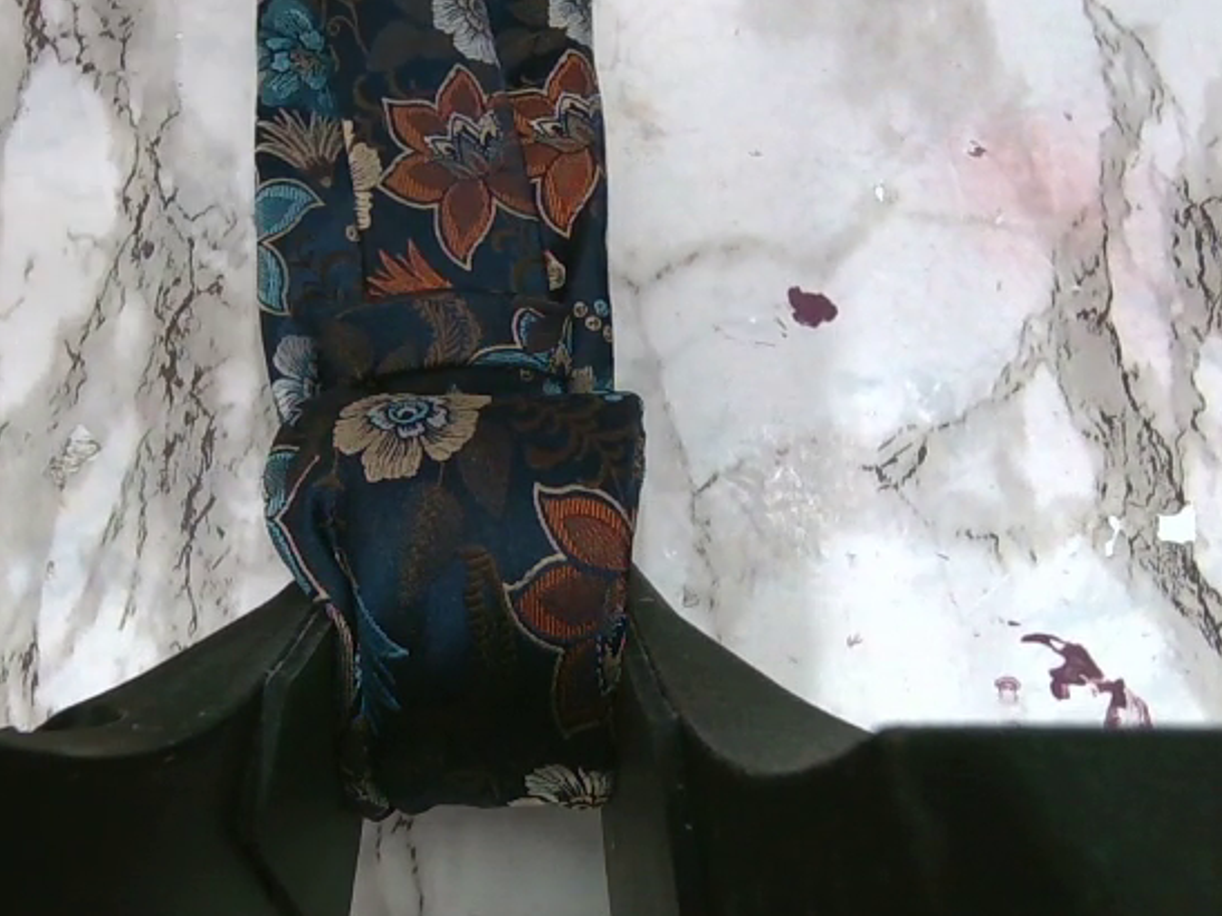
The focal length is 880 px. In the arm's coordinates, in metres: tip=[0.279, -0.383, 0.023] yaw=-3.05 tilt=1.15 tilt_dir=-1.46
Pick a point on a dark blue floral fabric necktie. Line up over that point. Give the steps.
Dark blue floral fabric necktie: at (456, 463)
Spot straight below the gripper: (482, 567)
Error right in the image: about 0.002 m
Error up in the image: about 0.006 m
Image right, in the arm's axes = (cos(yaw), sin(yaw)) = (cos(-3.05), sin(-3.05)) = (-0.996, -0.091)
Image up, in the arm's axes = (-sin(yaw), cos(yaw)) = (0.091, -0.996)
Move = error right * image right + error up * image up = 0.002 * (-0.996, -0.091) + 0.006 * (0.091, -0.996) = (-0.001, -0.006) m
Goal = tip + move = (0.279, -0.383) + (-0.001, -0.006) = (0.278, -0.389) m
Distance to move = sqrt((-0.001)^2 + (-0.006)^2) = 0.006 m
Lined up already (within 0.02 m)? 0.006 < 0.02, so yes
